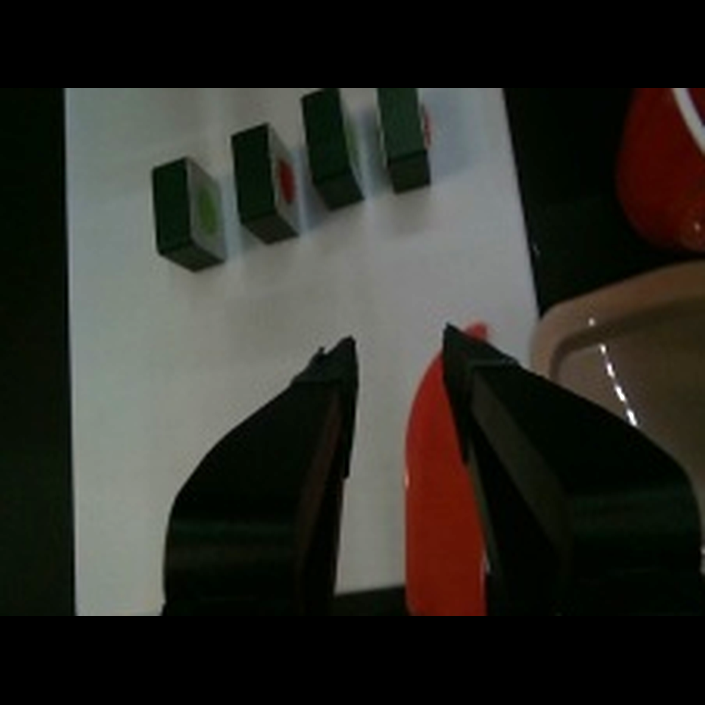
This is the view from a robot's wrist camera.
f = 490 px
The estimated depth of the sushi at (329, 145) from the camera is 24.0 cm.
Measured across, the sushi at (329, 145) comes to 2.0 cm.
